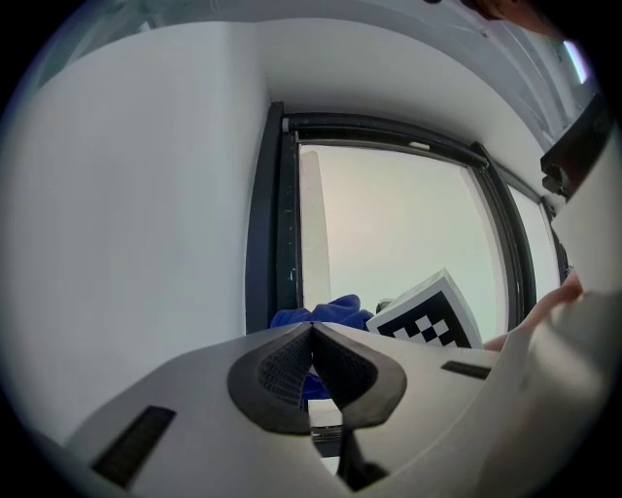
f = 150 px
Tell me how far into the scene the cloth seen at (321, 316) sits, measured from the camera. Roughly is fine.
7 inches

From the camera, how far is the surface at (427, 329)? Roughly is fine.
3 inches

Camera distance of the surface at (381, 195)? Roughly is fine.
15 inches

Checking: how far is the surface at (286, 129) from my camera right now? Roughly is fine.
13 inches

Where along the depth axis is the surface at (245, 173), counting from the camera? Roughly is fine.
9 inches

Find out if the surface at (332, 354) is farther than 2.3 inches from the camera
yes

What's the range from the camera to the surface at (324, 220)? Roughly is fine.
14 inches

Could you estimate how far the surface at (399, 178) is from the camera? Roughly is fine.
16 inches

